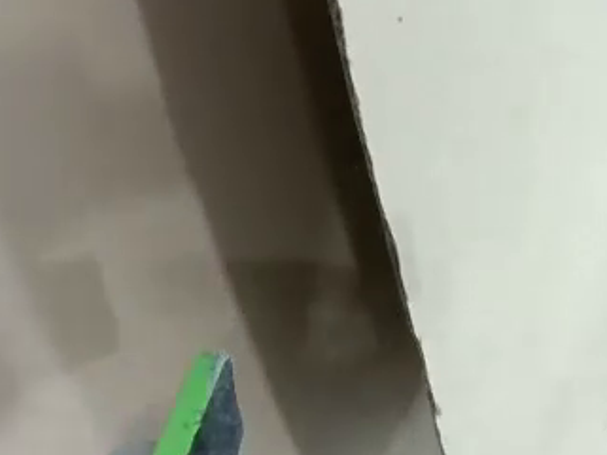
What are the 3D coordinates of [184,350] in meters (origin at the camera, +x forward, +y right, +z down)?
(0.184, -0.033, 0.033)

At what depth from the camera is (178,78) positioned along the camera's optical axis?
17.8 centimetres

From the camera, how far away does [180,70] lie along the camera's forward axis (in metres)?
0.178

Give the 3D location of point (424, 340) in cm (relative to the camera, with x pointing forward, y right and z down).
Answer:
(16.1, 2.8, 2.7)

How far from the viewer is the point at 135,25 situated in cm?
16.5

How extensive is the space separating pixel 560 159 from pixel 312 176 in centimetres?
8.0

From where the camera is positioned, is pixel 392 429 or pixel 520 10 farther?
pixel 392 429

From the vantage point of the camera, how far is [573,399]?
214 mm

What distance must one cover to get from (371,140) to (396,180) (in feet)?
0.037

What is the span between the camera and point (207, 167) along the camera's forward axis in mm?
188

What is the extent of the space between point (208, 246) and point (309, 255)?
0.045 m

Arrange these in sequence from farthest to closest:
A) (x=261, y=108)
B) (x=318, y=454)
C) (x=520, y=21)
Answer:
(x=318, y=454) → (x=261, y=108) → (x=520, y=21)

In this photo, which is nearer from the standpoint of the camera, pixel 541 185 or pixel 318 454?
pixel 541 185

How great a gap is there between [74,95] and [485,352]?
123 mm

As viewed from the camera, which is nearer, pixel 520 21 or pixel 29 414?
pixel 29 414

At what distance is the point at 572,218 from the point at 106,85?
0.447 feet

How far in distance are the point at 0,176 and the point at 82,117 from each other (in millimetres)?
26

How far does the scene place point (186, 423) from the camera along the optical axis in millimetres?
116

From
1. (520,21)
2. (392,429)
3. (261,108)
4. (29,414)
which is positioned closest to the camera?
(29,414)

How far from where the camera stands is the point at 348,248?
243 mm

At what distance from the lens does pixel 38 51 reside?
14.4cm

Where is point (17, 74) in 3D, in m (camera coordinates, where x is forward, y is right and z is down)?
(0.141, -0.064, -0.032)

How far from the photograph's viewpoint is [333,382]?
238mm
